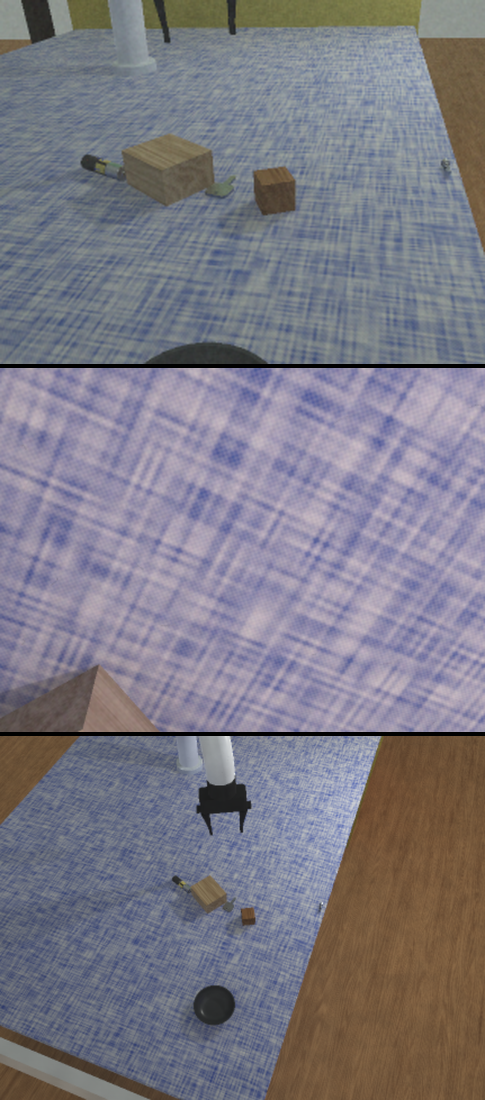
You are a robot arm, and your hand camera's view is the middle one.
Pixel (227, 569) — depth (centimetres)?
Depth: 25.4 centimetres.
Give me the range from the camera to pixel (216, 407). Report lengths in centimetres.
It's 22.3 centimetres away.
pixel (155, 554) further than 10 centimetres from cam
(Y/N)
Y
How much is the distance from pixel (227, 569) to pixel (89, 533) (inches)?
About 2.3 inches.
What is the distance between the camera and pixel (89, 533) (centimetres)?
About 24.3 centimetres.
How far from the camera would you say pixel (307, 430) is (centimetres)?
Maybe 22.9 centimetres.
